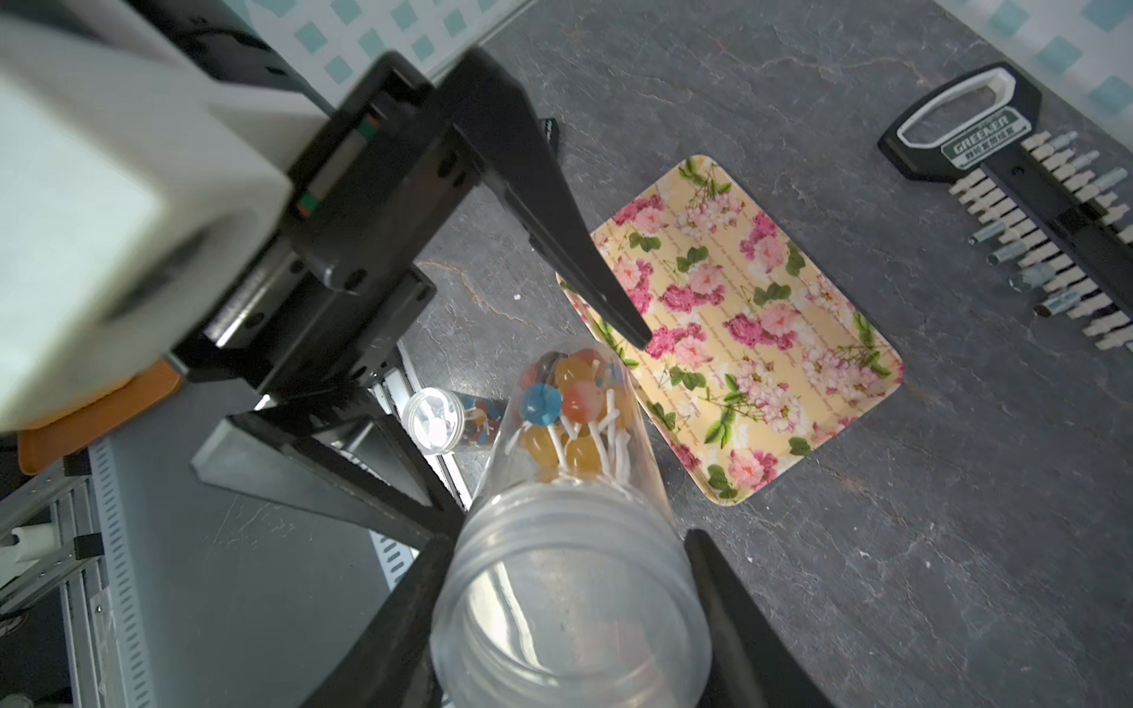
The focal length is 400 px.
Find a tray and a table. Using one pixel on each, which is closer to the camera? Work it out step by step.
Tray: pixel (765, 320), depth ≈ 40.3 cm
Table: pixel (919, 553), depth ≈ 34.3 cm
Depths: 34.3 < 40.3
Closer: table
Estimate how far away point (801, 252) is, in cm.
39.8
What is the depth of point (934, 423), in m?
0.358
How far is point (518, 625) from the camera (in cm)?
7.5
